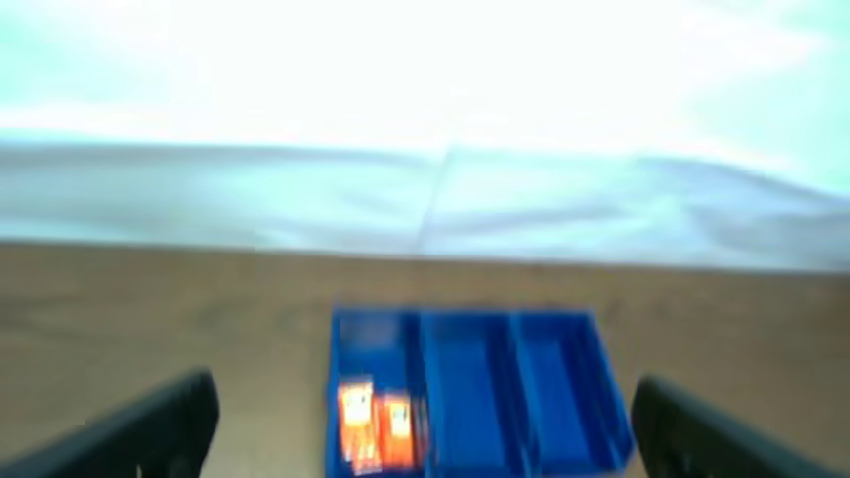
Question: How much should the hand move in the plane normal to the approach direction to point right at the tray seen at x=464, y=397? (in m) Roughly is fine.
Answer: Go 0.04 meters right and 0.30 meters down.

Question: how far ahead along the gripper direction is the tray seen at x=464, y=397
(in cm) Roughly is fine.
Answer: About 29 centimeters along the axis.

